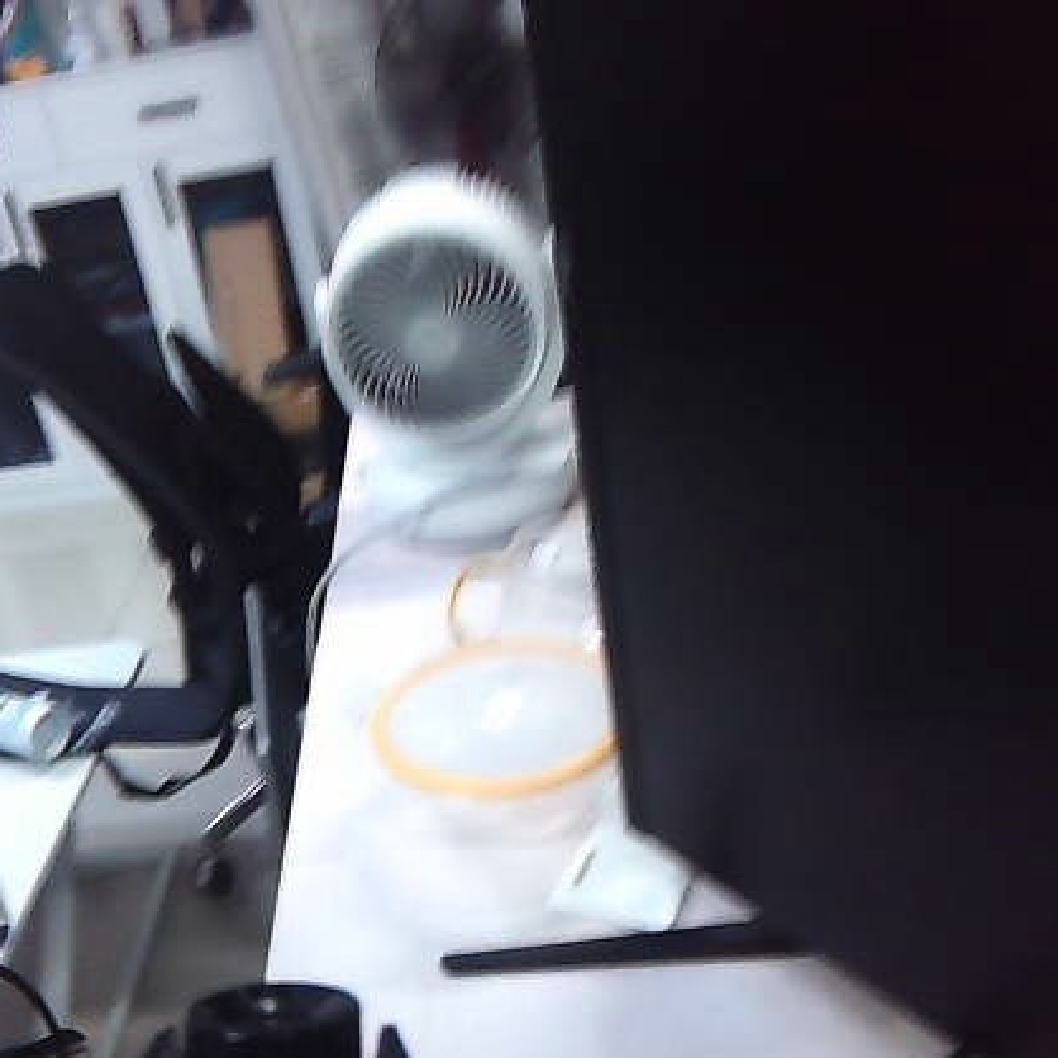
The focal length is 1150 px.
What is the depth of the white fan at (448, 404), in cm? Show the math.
Actual size ~ 33.9 cm
Edge pixels: (424, 168), (463, 540)
Size in pixels = sqrt((463 - 424)**2 + (540 - 168)**2) = 374 px
Distance = focal length * actual size / size in pixels = 1150 * 33.9 / 374 = 104.2 cm
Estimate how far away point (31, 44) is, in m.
3.00
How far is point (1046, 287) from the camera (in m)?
0.31
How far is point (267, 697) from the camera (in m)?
1.17
